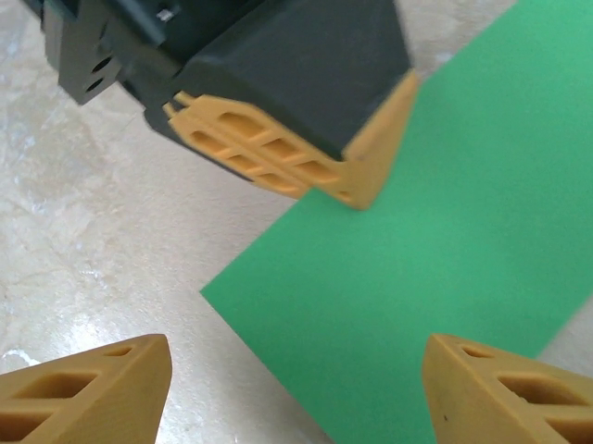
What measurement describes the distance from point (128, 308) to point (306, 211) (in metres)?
0.088

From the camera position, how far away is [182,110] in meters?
0.087

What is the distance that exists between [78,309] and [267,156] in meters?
0.116

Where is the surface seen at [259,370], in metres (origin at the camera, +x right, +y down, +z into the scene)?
(-0.013, 0.058, 0.140)

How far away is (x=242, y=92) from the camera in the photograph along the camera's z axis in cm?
6.9

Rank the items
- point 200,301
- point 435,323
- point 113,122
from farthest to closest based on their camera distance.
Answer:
1. point 113,122
2. point 200,301
3. point 435,323

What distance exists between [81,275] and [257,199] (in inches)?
3.28

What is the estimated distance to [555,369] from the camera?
0.236 ft

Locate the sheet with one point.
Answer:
(445, 259)

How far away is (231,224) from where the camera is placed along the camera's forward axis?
15.9 cm

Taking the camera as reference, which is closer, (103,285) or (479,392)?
(479,392)

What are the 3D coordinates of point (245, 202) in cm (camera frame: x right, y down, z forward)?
(-2.2, -0.8, 16.2)

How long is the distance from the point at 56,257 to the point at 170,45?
0.444ft

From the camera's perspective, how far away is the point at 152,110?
0.317 ft

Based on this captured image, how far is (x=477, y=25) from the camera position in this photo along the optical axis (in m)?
0.180

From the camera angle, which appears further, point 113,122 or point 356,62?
point 113,122

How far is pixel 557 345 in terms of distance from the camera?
0.134m

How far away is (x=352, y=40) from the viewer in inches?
3.23
